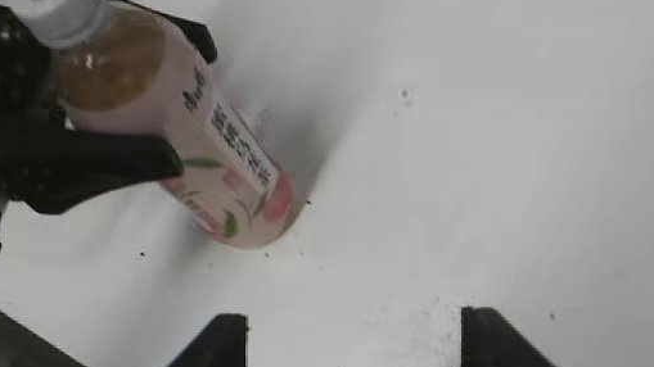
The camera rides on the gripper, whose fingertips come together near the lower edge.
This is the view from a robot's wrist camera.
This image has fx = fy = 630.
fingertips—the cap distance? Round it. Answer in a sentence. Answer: Measured at the fingertips, my distance to the cap is 20 centimeters.
